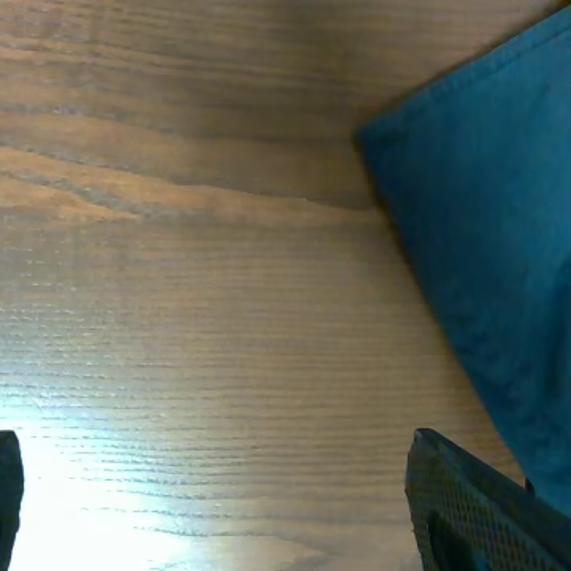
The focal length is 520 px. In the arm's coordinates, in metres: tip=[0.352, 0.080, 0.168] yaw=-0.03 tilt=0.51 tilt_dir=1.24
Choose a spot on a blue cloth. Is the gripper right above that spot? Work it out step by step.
Blue cloth: pixel (544, 164)
Where the gripper would land: (157, 367)
Offset right in the picture ≈ 0.220 m
Offset up in the picture ≈ 0.117 m
Picture right, in the arm's axes = (cos(yaw), sin(yaw)) = (cos(-0.03), sin(-0.03)) = (1.000, -0.030)
Picture up, in the arm's axes = (-sin(yaw), cos(yaw)) = (0.030, 1.000)
Move = offset right × picture right + offset up × picture up = 0.220 × (1.000, -0.030) + 0.117 × (0.030, 1.000) = (0.224, 0.110) m
Goal = tip + move = (0.352, 0.080) + (0.224, 0.110) = (0.576, 0.190) m
Length of the move = √(0.224² + 0.110²) = 0.250 m
Lined up (within 0.02 m)? 0.250 ≥ 0.02, so no
